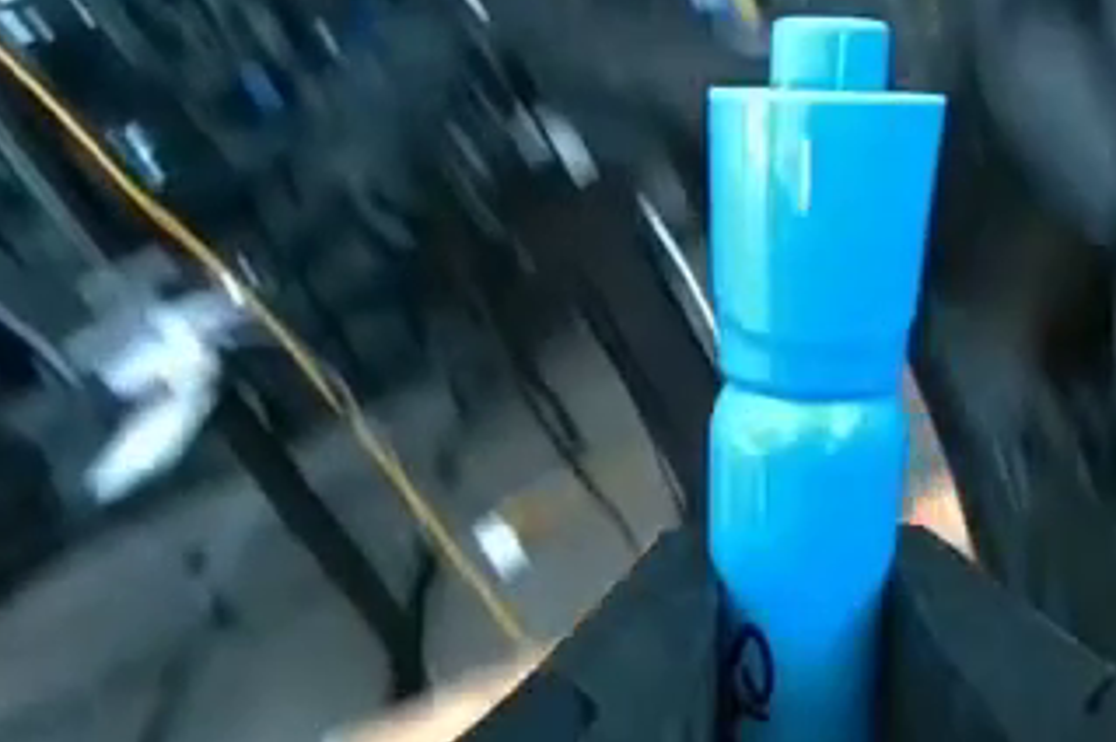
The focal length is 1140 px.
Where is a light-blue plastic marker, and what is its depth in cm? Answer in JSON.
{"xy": [820, 141], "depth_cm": 9.3}
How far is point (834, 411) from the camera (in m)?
0.098
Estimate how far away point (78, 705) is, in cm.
271.4
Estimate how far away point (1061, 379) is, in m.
0.260
